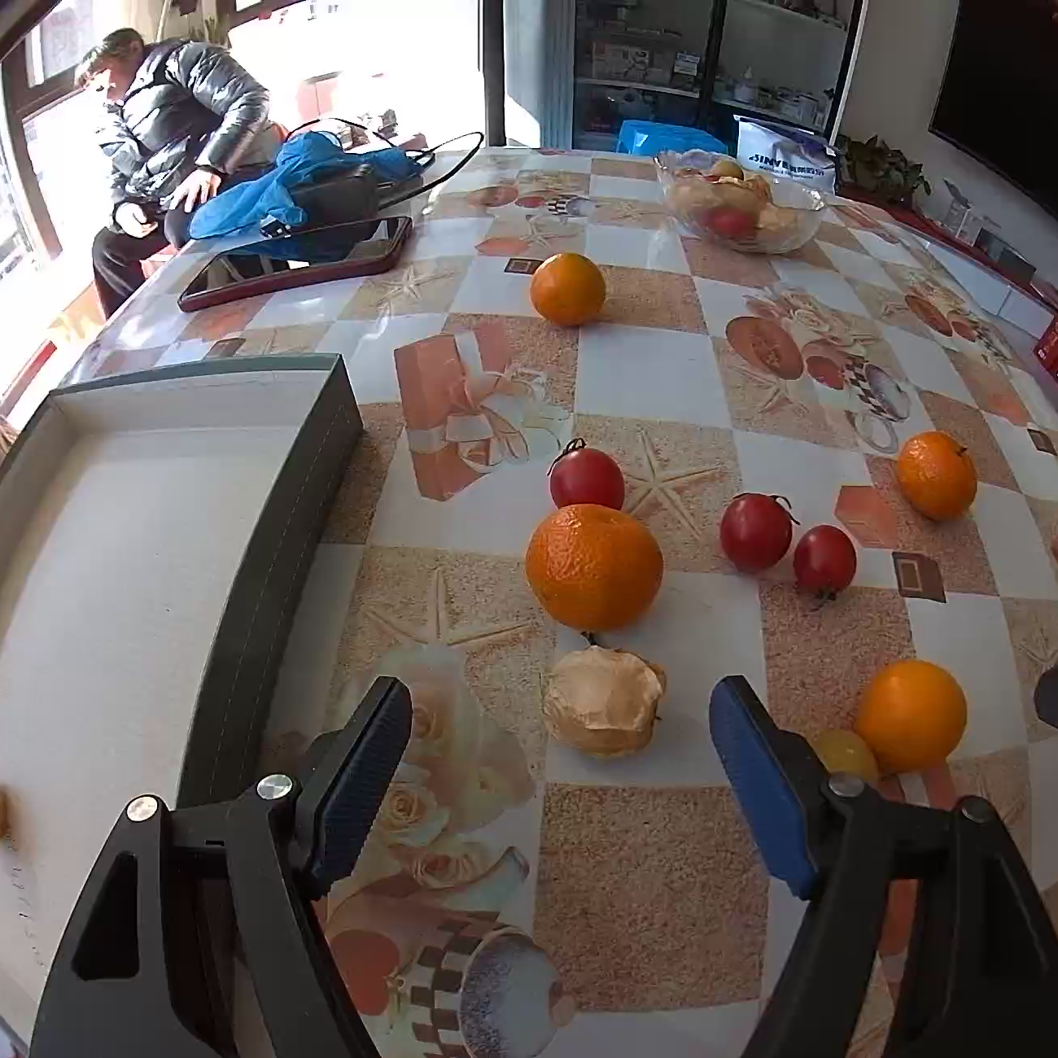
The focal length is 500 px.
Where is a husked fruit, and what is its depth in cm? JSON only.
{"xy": [605, 713], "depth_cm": 10.8}
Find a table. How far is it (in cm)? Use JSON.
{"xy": [653, 896], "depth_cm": 10.5}
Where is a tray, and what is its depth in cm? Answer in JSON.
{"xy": [277, 520], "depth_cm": 12.4}
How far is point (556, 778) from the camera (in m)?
0.12
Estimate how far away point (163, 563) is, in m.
0.14
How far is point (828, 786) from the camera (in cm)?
6.9
